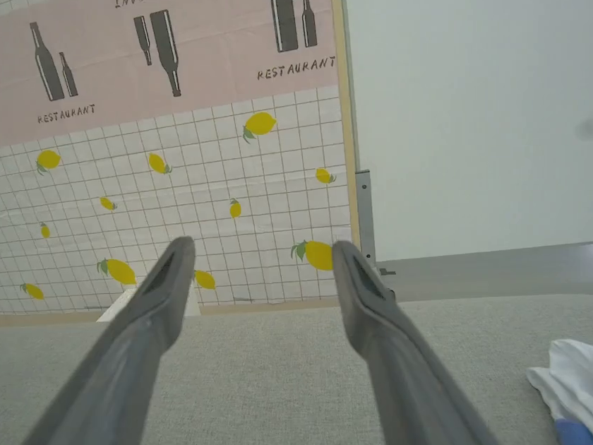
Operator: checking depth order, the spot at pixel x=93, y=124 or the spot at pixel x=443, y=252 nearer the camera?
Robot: Of the spot at pixel x=443, y=252 and the spot at pixel x=93, y=124, the one nearer the lens is the spot at pixel x=93, y=124.
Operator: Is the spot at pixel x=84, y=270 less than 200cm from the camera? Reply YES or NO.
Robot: YES.
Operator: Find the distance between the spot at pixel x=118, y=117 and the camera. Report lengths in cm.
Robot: The distance between the camera and the spot at pixel x=118, y=117 comes out to 82.3cm.
